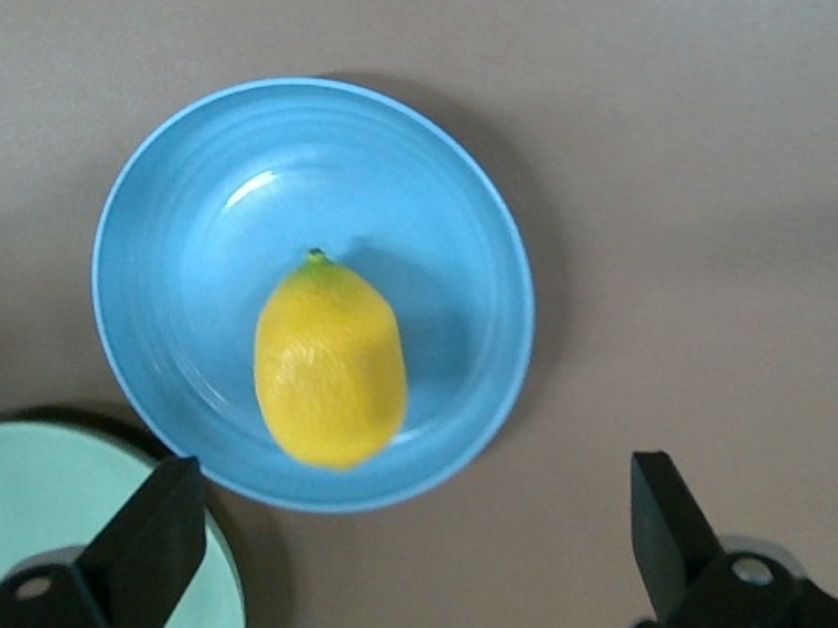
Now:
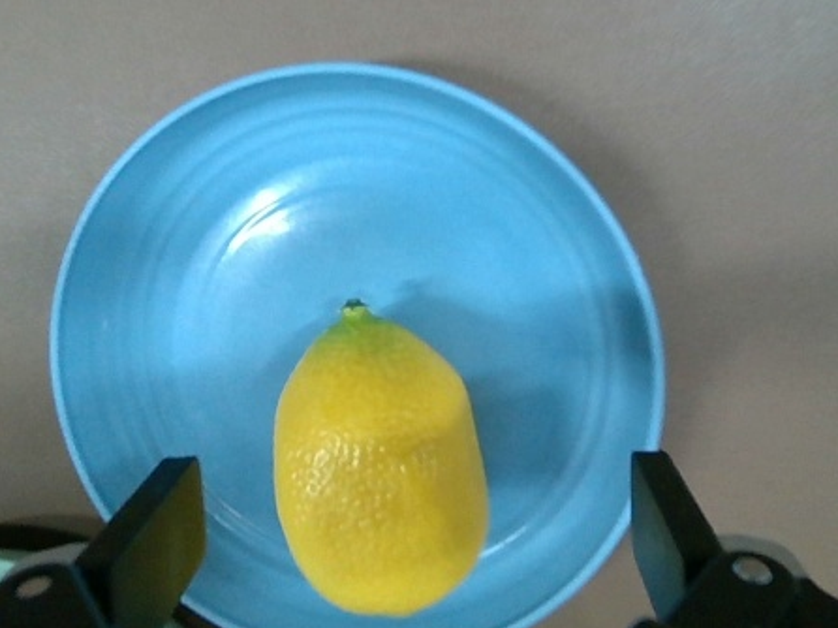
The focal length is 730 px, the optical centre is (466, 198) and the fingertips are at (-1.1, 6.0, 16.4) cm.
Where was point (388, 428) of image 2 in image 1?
[334, 338]
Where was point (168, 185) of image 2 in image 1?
[180, 158]
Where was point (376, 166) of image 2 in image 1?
[337, 151]
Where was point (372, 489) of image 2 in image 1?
[322, 379]
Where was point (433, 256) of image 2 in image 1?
[376, 218]
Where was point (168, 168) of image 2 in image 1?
[181, 146]
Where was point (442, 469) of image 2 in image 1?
[370, 367]
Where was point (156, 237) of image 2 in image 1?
[171, 197]
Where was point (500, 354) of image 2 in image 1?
[423, 291]
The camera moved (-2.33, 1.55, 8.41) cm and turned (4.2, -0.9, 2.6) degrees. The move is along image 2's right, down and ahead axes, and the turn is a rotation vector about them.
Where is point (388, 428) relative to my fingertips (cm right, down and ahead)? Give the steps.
In image 1: (334, 338)
Lens distortion: small
With the camera's turn undone = (334, 338) rotated by (-4.2, 0.9, -2.6) degrees = (351, 400)
Shift in x = 351 − 388 = -37 px
Pixels from centre = 351 − 466 = -115 px
Depth = (focal length × move right − pixels from centre × move ahead) / shift = (730 × (-2.33) − (-115) × 8.41) / (-37) = (-1700.9 − (-967.15)) / (-37) = -733.75 / (-37) = 19.8 cm
Right of the camera = (x − centre x) × depth / focal length = (388 − 466) × 19.8 / 730 = -2.1 cm
Down from the camera = (y − centre y) × depth / focal length = (428 − 198) × 19.8 / 730 = 6.2 cm
From the fingertips = (right, down, depth) − fingertips = (-2.1, 6.2, 19.8) − (-1.1, 6.0, 16.4) = (-1.0, 0.2, 3.4) cm
Would closing now pinch that exact spot? no
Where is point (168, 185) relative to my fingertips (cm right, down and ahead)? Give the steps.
In image 1: (180, 158)
Lens distortion: small
With the camera's turn undone = (180, 158) rotated by (-4.2, 0.9, -2.6) degrees = (193, 224)
Shift in y = 224 − 185 = 39 px
Pixels from centre = 224 − 198 = 26 px
Depth = (focal length × move down − pixels from centre × move ahead) / shift = (730 × 1.55 − 26 × 8.41) / 39 = (1131.5 − 218.66) / 39 = 912.84 / 39 = 23.4 cm
Right of the camera = (x − centre x) × depth / focal length = (168 − 466) × 23.4 / 730 = -9.6 cm
Down from the camera = (y − centre y) × depth / focal length = (185 − 198) × 23.4 / 730 = -0.4 cm
From the fingertips = (right, down, depth) − fingertips = (-9.6, -0.4, 23.4) − (-1.1, 6.0, 16.4) = (-8.5, -6.4, 7.0) cm
Would closing now pinch that exact spot? no
